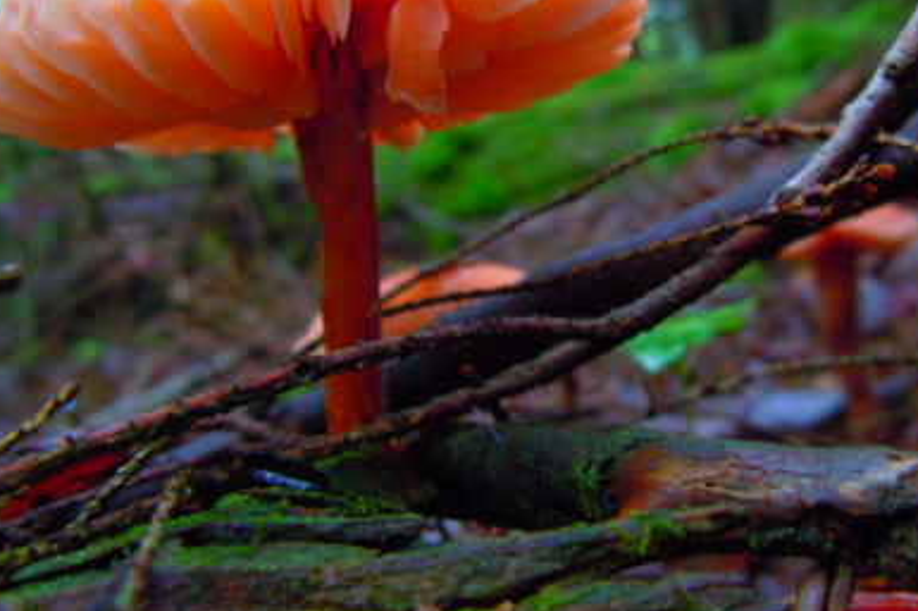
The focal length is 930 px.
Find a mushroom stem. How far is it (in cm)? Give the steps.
Pixel: (342, 223)
Edge pixels: (318, 36), (356, 423)
Size in pixels = sqrt((356 - 318)^2 + (423 - 36)^2) = 389 px
Real size ≈ 4.5 cm
Distance = focal length * real size / size in pixels = 930 * 4.5 / 389 = 10.8 cm
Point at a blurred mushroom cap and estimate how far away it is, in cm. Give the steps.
Pixel: (428, 292)
Edge pixels: (296, 340), (523, 270)
Size in pixels = sqrt((523 - 296)^2 + (340 - 270)^2) = 238 px
Real size ≈ 3.6 cm
Distance = focal length * real size / size in pixels = 930 * 3.6 / 238 = 14.1 cm
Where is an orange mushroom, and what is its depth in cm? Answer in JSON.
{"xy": [306, 53], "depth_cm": 9.9}
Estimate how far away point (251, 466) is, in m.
0.092
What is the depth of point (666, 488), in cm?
8.1
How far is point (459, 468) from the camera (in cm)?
9.8
